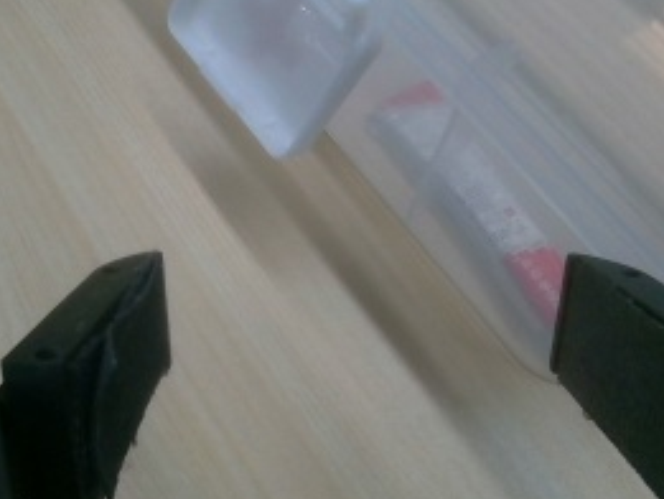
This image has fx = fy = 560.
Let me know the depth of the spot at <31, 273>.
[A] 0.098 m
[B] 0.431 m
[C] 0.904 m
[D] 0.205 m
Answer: [D] 0.205 m
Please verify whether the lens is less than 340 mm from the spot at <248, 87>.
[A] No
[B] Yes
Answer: [B] Yes
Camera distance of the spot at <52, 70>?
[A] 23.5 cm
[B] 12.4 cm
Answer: [A] 23.5 cm
